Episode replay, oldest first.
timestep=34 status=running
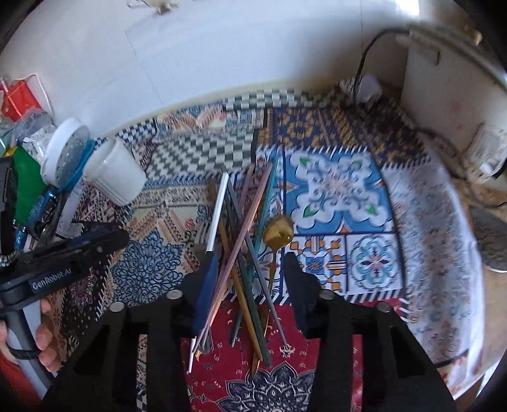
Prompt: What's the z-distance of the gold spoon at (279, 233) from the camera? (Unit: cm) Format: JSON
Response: {"value_cm": 20.8}

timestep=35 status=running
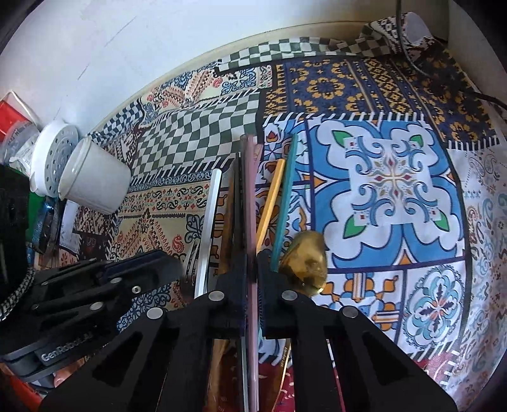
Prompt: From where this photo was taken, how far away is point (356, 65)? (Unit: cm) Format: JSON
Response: {"value_cm": 16.4}

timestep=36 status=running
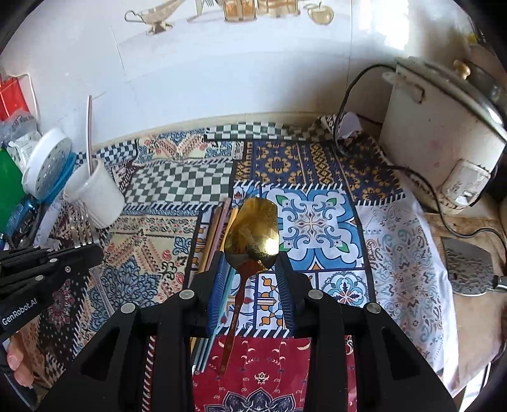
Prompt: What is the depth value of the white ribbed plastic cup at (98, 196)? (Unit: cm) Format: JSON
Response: {"value_cm": 23.4}

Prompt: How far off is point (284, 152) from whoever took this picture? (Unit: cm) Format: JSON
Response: {"value_cm": 33.9}

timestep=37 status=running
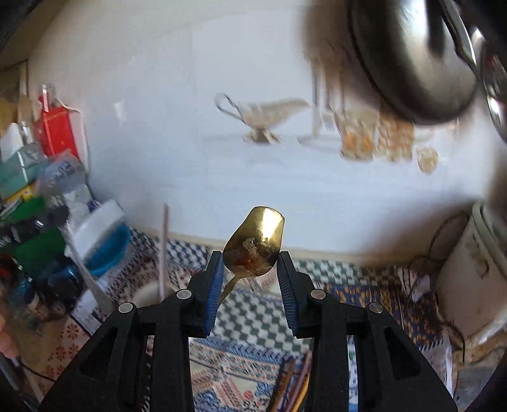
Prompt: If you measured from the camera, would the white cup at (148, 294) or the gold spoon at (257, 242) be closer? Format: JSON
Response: {"value": "gold spoon"}

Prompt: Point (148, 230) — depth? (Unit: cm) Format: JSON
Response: {"value_cm": 46.4}

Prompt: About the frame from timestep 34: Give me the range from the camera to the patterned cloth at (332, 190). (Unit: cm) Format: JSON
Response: {"value_cm": 22.3}

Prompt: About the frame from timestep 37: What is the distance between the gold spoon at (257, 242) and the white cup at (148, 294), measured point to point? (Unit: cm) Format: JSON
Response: {"value_cm": 23.9}

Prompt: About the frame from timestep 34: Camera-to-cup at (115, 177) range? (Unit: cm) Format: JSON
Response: {"value_cm": 24.9}

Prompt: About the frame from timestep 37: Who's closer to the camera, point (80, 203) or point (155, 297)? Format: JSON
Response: {"value": "point (155, 297)"}

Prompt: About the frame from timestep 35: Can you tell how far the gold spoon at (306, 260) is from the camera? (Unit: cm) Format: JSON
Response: {"value_cm": 12.3}

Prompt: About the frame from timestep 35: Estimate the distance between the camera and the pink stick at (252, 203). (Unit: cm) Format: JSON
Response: {"value_cm": 13.3}

